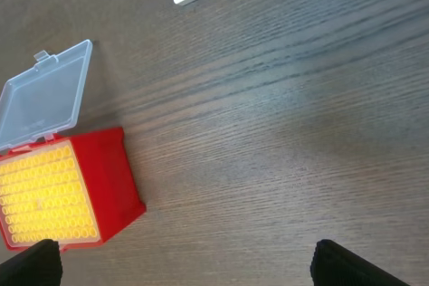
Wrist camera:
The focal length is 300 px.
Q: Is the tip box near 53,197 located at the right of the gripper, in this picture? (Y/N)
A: N
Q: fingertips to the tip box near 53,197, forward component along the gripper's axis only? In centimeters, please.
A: Depth-wise, along the approach, the tip box near 53,197 lies in front of the fingers by 11.7 cm.
